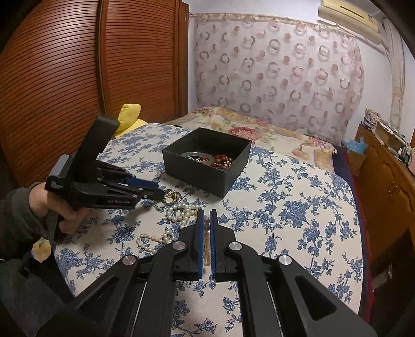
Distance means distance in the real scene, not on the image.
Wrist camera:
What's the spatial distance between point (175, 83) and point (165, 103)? 0.2 m
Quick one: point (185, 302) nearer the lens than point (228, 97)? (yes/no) yes
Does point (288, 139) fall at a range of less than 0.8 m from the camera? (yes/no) no
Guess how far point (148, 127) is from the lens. 0.5 m
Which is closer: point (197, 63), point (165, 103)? point (165, 103)
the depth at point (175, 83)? 1.2 m
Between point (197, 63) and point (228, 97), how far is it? 0.7 m
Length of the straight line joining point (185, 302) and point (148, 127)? 0.5 m
